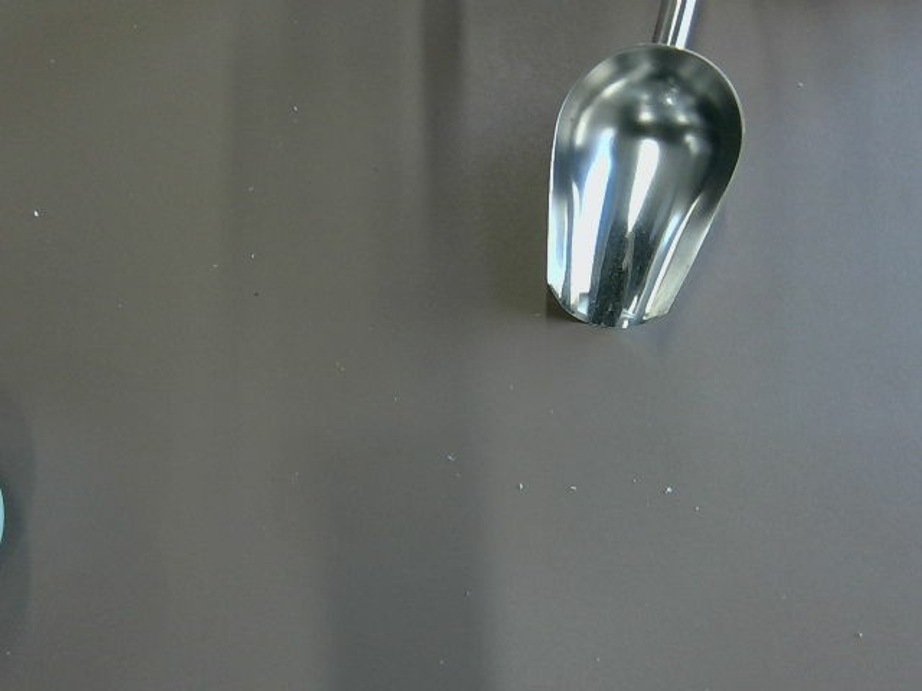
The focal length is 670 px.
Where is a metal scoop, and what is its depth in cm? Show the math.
Location: (649, 137)
Opposite edges: (553, 149), (731, 174)
Apparent span = sqrt((731 - 553)^2 + (174 - 149)^2) = 180 px
Actual span ≈ 9.5 cm
Distance from the camera = focal length * actual span / apparent span = 670 * 9.5 / 180 = 35.4 cm
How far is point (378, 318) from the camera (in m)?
0.391
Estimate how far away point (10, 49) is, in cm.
43.3
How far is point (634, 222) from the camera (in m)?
0.361
